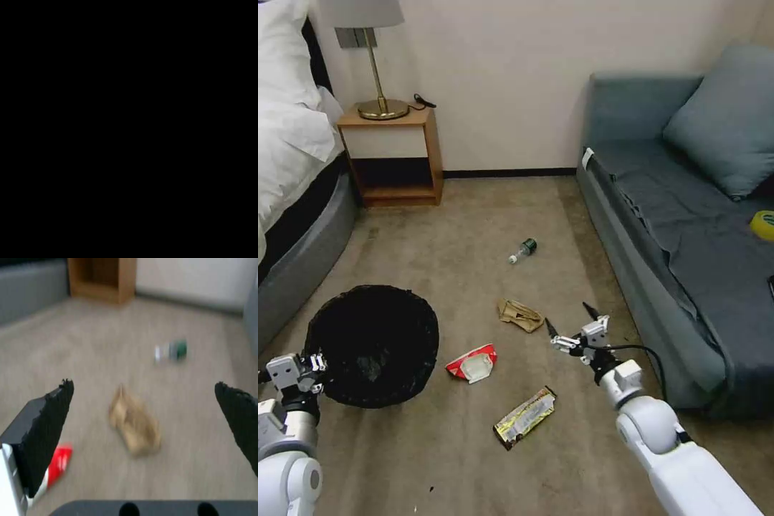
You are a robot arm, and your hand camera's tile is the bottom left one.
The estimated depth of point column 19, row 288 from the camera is 36 in.
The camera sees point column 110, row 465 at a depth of 16 in.
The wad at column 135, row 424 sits 17 in from the camera.
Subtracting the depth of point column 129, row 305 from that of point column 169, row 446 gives -32 in.
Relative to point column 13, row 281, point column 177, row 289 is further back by 17 in.
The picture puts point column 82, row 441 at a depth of 17 in.
